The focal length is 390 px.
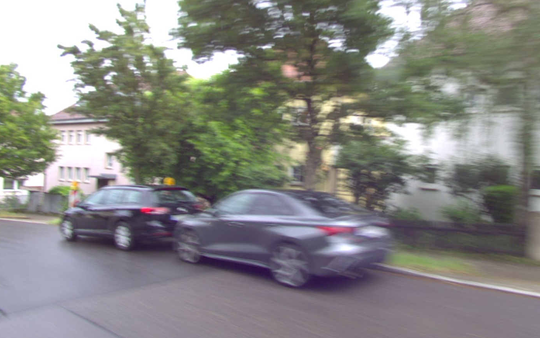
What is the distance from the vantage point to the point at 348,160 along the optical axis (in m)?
14.5

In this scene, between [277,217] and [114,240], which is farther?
[114,240]

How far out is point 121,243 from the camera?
8.95m

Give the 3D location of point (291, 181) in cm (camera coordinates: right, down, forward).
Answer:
(96, 52, 1721)

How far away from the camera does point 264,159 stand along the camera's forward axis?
18.2m

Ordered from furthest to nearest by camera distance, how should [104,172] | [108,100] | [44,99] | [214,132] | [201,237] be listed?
[104,172] > [44,99] > [214,132] > [108,100] > [201,237]

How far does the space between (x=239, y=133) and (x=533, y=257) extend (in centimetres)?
1189

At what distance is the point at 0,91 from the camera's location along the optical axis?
75.8ft

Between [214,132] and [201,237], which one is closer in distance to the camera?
[201,237]

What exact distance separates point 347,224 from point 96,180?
29827mm

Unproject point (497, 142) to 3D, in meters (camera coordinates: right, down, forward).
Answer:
(8.65, -1.00, 14.19)

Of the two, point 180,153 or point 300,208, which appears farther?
point 180,153

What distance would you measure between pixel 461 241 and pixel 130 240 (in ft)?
27.8

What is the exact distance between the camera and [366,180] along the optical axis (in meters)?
13.1

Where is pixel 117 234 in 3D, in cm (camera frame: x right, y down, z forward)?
(-348, 147, 906)

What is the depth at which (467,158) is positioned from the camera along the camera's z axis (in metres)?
13.6

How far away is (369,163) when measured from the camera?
44.4ft

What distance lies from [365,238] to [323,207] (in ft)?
2.46

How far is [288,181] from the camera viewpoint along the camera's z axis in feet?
56.2

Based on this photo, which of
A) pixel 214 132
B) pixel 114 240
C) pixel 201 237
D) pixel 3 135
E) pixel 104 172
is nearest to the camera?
pixel 201 237

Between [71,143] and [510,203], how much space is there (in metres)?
32.7

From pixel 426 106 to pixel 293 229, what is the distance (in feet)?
11.8

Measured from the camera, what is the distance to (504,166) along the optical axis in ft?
38.7
